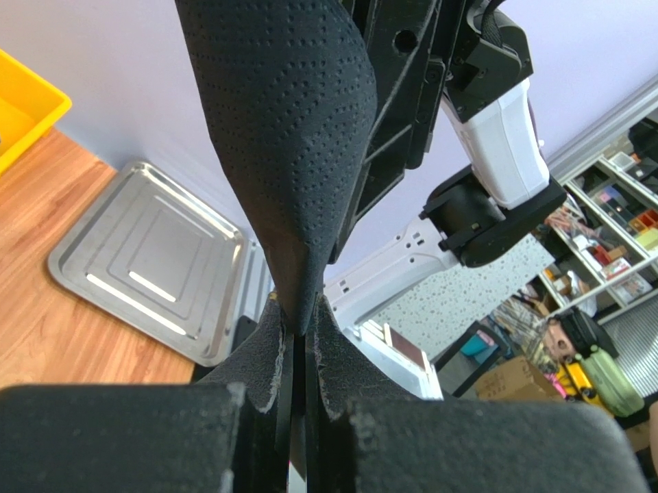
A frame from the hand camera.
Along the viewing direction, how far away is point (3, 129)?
The camera is 58.6cm from point (3, 129).
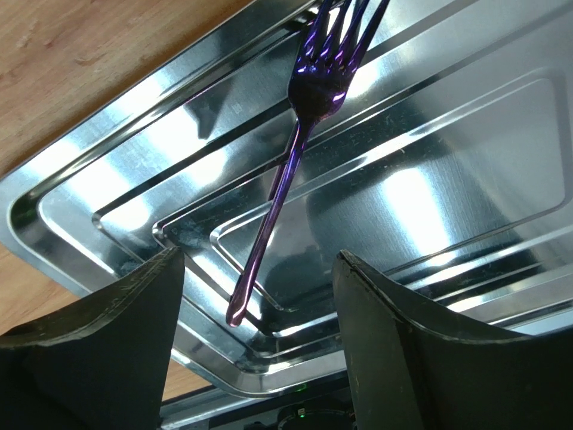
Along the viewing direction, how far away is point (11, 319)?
The camera is 24.4cm from point (11, 319).
